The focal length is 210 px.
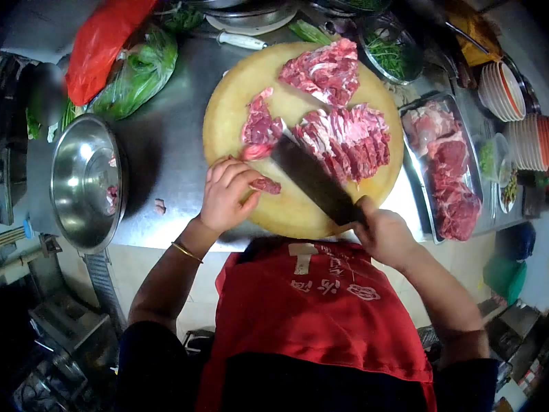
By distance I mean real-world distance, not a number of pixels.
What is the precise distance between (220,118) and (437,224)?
568mm

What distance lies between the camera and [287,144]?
1.246 feet

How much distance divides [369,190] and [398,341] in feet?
0.983

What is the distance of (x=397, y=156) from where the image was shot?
0.384 m

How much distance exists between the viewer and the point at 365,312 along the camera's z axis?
7.85 inches

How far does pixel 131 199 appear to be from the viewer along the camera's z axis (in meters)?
0.450

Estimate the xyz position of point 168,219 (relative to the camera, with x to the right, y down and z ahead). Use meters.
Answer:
(-0.255, 0.032, 0.465)

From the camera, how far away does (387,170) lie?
389 millimetres

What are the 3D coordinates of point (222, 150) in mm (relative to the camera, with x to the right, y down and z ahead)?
(-98, -104, 381)

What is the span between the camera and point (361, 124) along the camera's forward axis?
35.7cm

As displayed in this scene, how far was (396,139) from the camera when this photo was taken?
14.85 inches

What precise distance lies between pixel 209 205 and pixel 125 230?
0.329 m

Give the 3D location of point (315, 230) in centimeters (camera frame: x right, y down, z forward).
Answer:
(8.0, 4.9, 41.1)

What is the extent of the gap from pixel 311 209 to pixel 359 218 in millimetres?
105

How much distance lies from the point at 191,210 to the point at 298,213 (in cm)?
24.3

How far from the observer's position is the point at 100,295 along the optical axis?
49.42 inches

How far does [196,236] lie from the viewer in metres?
0.343

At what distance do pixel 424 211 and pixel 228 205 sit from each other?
46.9 centimetres
